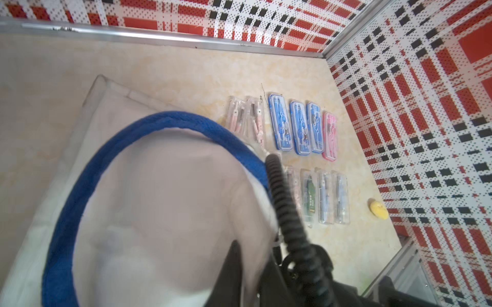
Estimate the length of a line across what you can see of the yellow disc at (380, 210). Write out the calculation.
Real span: about 6.8 cm
Edges: (372, 202), (387, 218)
Span in the image = sqrt((387 - 372)^2 + (218 - 202)^2) = 22 px
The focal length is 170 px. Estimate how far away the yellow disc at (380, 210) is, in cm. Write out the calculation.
Distance from the camera = focal length * real span / span in the image = 170 * 6.8 / 22 = 52.5 cm
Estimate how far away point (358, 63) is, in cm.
66.7
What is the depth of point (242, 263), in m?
0.075
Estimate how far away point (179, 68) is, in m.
0.414
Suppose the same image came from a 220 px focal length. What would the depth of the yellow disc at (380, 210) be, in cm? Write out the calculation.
Distance from the camera = focal length * real span / span in the image = 220 * 6.8 / 22 = 68.0 cm
